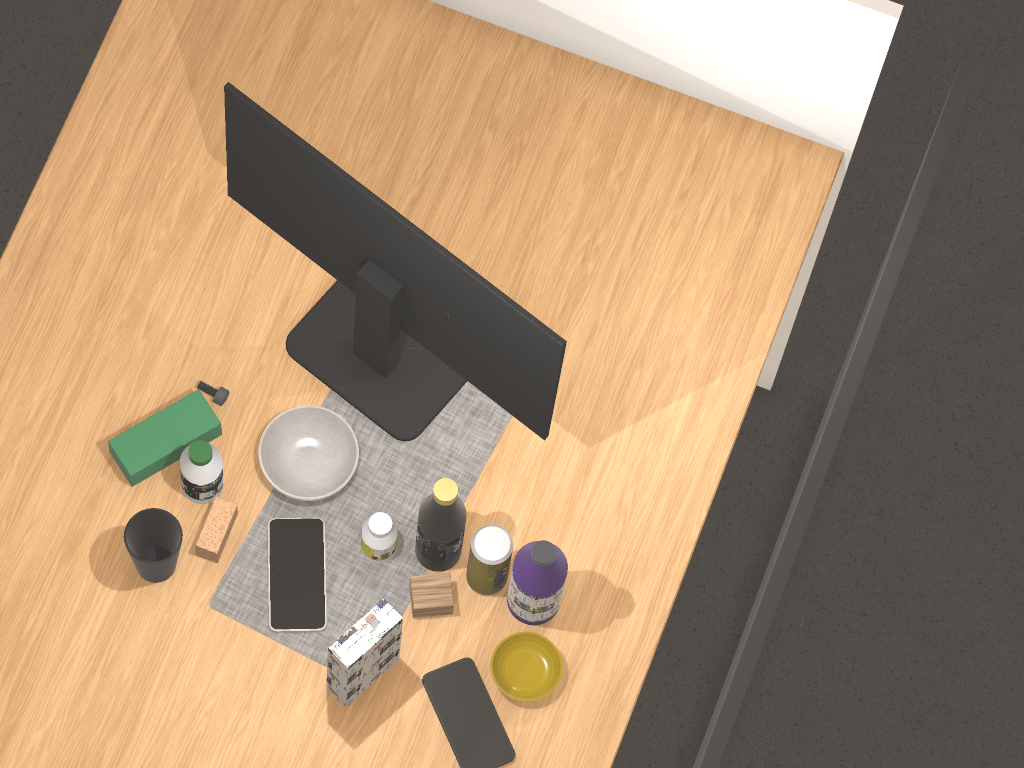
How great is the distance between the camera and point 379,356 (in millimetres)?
4732

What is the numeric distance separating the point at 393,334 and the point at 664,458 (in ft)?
1.316

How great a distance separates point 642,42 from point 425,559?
30.03 inches

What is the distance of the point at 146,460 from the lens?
15.390 ft

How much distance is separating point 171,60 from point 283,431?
1.845ft

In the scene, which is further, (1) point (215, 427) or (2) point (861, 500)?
(2) point (861, 500)

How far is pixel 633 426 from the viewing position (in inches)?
188.70

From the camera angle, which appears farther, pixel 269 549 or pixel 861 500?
pixel 861 500

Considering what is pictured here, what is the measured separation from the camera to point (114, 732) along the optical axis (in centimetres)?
460.4

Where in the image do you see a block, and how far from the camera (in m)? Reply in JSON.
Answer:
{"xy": [164, 437], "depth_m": 4.703}

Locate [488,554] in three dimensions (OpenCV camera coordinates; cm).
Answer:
(-2.9, 21.3, 457.6)

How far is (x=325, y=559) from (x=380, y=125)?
24.42 inches

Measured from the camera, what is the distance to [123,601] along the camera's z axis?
4.667m

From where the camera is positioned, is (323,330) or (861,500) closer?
(323,330)

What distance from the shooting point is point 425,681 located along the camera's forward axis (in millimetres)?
4643

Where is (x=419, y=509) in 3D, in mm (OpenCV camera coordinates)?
(-116, 157, 4586)

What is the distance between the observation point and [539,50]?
4.982m

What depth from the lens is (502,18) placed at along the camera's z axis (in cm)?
496.7
